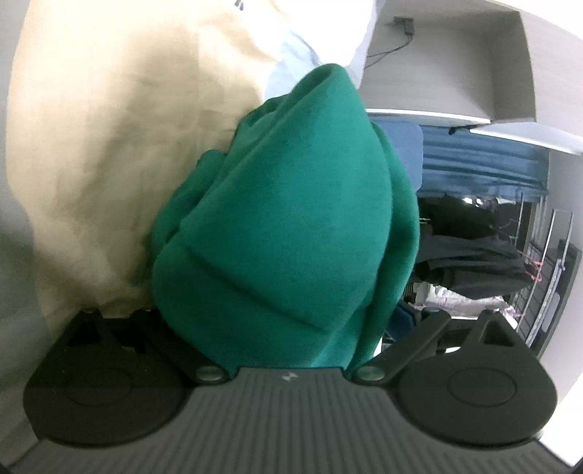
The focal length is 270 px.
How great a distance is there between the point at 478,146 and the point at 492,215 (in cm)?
72.3

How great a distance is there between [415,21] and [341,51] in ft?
4.18

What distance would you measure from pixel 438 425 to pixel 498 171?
2.81 meters

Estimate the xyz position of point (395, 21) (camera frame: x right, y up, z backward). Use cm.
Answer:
(62.2, 120.3, -113.7)

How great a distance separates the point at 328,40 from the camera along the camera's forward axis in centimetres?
32.2

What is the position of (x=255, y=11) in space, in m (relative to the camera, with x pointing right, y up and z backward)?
(-0.028, 0.184, -0.173)

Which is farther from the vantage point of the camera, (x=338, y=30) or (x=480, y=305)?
(x=480, y=305)

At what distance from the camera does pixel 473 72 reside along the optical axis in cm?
108.9

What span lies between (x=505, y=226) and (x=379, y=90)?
5.647 feet

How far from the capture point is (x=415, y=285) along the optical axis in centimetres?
198.4

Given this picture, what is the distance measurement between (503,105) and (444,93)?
13.99 inches

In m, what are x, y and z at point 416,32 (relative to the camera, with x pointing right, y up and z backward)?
(0.747, 1.146, -1.142)

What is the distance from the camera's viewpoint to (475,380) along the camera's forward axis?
4.8 cm

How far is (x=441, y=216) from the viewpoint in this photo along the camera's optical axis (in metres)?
1.94

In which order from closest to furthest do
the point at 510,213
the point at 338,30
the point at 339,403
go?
the point at 339,403 → the point at 338,30 → the point at 510,213

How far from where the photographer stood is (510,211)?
6.089ft

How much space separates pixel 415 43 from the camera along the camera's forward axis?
116.9 centimetres

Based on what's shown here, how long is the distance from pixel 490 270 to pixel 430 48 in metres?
1.34

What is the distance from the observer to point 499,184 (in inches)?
77.80

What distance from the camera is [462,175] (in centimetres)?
210.9

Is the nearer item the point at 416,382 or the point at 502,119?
the point at 416,382

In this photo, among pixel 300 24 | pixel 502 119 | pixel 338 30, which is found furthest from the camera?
pixel 502 119

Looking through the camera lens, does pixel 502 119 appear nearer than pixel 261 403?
No
